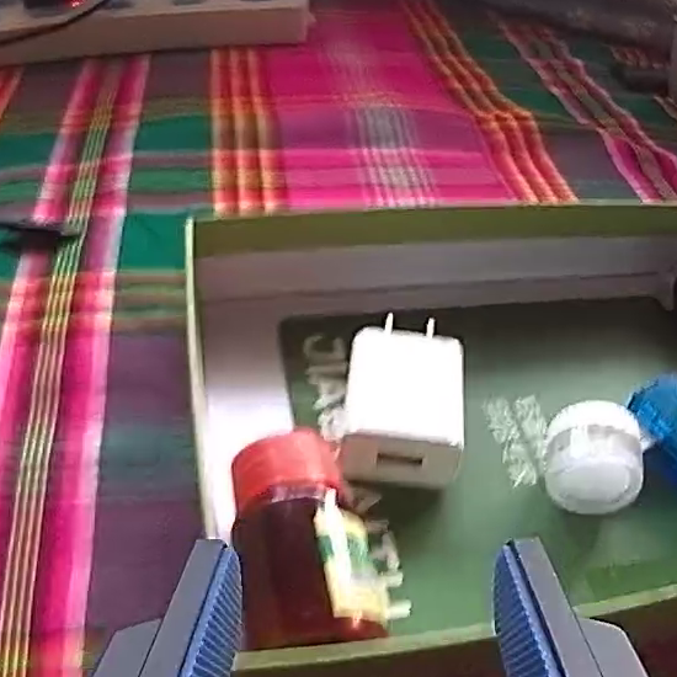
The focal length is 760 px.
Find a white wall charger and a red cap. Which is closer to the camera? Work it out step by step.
White wall charger: at (408, 379), depth ≈ 21.0 cm
Red cap: at (298, 458), depth ≈ 17.6 cm
Depths: 17.6 < 21.0
Closer to the camera: red cap
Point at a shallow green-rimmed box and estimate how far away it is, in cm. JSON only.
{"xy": [550, 291], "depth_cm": 27.3}
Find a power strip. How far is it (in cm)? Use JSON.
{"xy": [243, 8], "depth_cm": 39.9}
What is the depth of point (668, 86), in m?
0.412
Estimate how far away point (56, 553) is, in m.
0.184
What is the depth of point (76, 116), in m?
0.344
